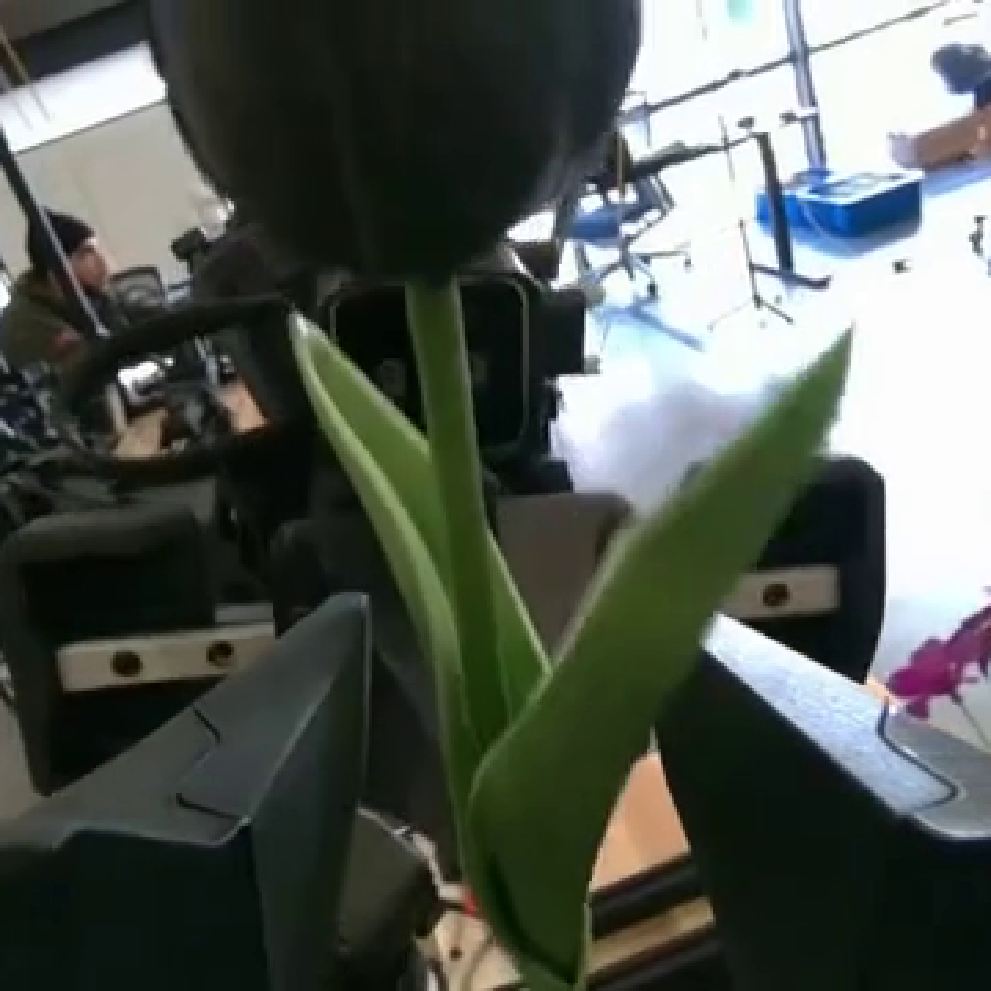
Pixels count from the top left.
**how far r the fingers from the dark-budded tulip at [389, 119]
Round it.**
The gap from the gripper tips to the dark-budded tulip at [389, 119] is around 0.07 meters.

